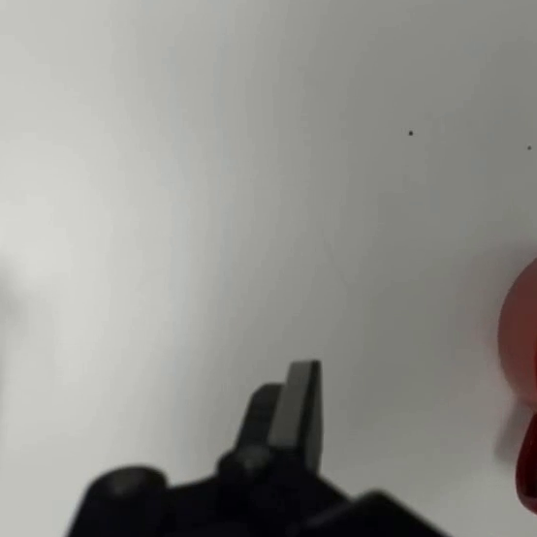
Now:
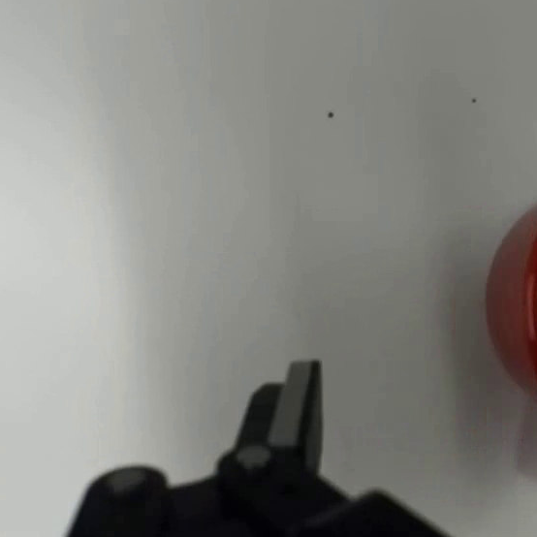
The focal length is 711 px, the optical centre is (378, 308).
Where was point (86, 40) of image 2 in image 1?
[226, 28]
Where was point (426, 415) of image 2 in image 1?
[433, 394]
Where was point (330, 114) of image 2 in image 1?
[411, 134]
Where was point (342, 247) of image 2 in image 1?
[396, 244]
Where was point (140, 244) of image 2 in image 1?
[233, 205]
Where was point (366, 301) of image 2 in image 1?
[406, 292]
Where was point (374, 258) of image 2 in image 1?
[420, 258]
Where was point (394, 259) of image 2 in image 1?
[436, 263]
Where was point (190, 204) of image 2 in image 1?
[281, 181]
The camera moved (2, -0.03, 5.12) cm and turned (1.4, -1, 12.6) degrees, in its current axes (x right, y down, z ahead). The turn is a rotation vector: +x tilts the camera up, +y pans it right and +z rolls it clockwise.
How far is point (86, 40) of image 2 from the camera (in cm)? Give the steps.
Same point in image 1: (226, 28)
Lens distortion: small
With the camera's turn undone = (226, 28) rotated by (-1.4, 1, -12.6) degrees = (185, 87)
Parallax in x = 185 - 86 = 99 px
Pixels from centre = 185 - 378 = -193 px
Depth = (focal length * move right - pixels from centre * move ahead) / parallax = (711 * 2 - (-193) * 5.12) / 99 = (1422 - (-988.16)) / 99 = 2410.16 / 99 = 24.3 cm
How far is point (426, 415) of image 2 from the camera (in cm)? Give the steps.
Same point in image 1: (433, 394)
Lens distortion: small
With the camera's turn undone = (433, 394) rotated by (-1.4, 1, -12.6) degrees = (465, 396)
Parallax in x = 465 - 426 = 39 px
Pixels from centre = 465 - 378 = 87 px
Depth = (focal length * move right - pixels from centre * move ahead) / parallax = (711 * 2 - 87 * 5.12) / 39 = (1422 - 445.44) / 39 = 976.56 / 39 = 25.0 cm
